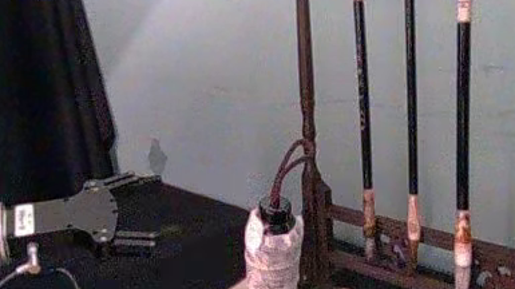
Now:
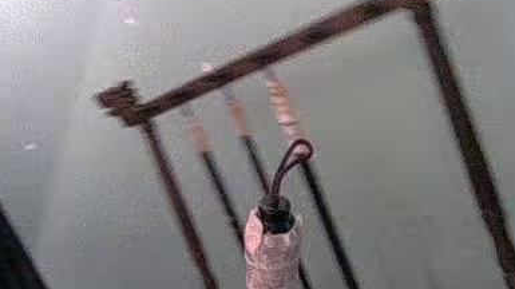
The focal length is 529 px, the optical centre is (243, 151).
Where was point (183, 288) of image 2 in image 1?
[251, 142]
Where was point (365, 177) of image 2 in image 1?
[485, 78]
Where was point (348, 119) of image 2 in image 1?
[492, 17]
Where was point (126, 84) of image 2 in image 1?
out of view
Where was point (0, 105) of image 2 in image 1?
out of view
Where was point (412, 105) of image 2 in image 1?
out of view
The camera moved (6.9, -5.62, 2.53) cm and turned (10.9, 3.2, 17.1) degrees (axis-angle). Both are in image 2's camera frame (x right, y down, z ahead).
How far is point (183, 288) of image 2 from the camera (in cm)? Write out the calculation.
Match in image 1: (251, 142)
Lens distortion: small
Without the rotation = (251, 142) rotated by (-10.9, -3.2, -17.1) degrees = (234, 245)
Disparity in x = 234 - 183 = 51 px
Pixels from centre = 234 - 243 = -9 px
Depth = (focal length * move right - pixels from centre * move ahead) / disparity = (529 * 6.9 - (-9) * 2.53) / 51 = (3650.1 - (-22.77)) / 51 = 3672.87 / 51 = 72.0 cm
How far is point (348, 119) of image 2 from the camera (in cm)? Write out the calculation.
Match in image 1: (492, 17)
Lens distortion: small
Without the rotation = (492, 17) rotated by (-10.9, -3.2, -17.1) degrees = (416, 62)
Disparity in x = 416 - 348 = 68 px
Pixels from centre = 416 - 243 = 173 px
Depth = (focal length * move right - pixels from centre * move ahead) / disparity = (529 * 6.9 - 173 * 2.53) / 68 = (3650.1 - 437.69) / 68 = 3212.41 / 68 = 47.2 cm
